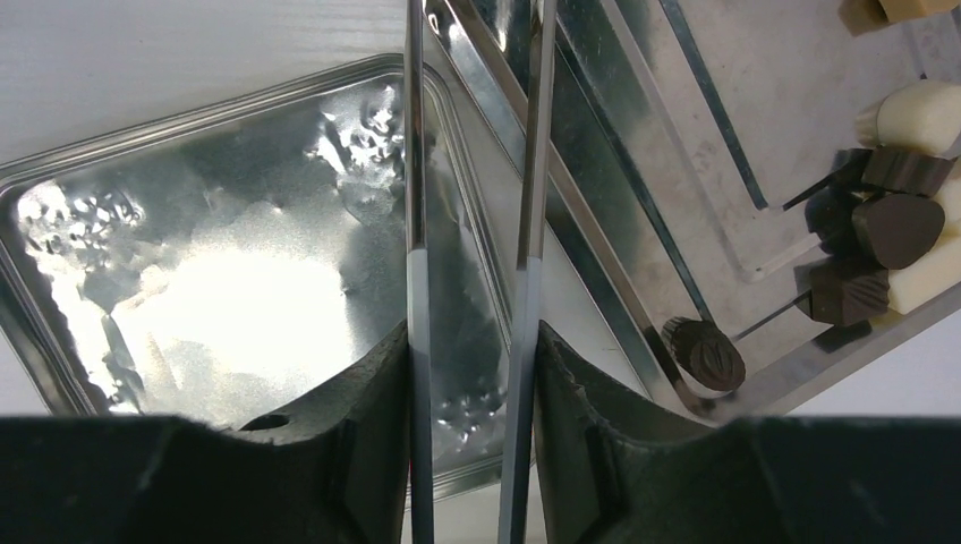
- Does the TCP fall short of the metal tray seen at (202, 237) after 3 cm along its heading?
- Yes.
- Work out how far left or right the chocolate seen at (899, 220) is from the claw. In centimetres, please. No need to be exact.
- It's 18 cm right.
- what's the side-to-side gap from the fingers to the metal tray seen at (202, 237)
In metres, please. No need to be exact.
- Estimate: 0.11 m left.
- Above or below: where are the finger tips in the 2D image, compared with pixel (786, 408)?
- In the 2D image, the finger tips are above pixel (786, 408).
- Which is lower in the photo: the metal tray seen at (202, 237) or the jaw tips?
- The jaw tips are lower in the photo.
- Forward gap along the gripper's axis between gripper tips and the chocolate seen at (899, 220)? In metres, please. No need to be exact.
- 0.06 m along the approach axis.
